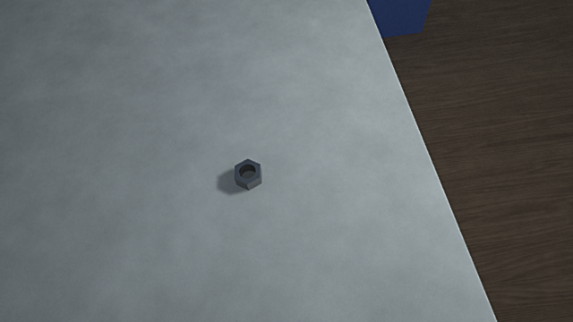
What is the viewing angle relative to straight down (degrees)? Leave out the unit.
32
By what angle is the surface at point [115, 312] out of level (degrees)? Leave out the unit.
0
